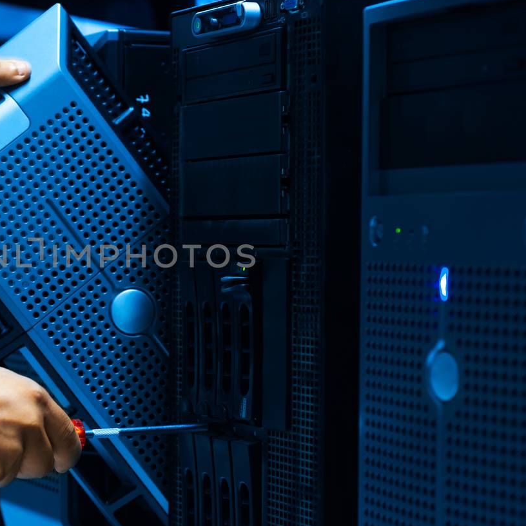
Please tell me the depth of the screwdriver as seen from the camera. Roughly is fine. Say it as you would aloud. one hundred seven centimetres
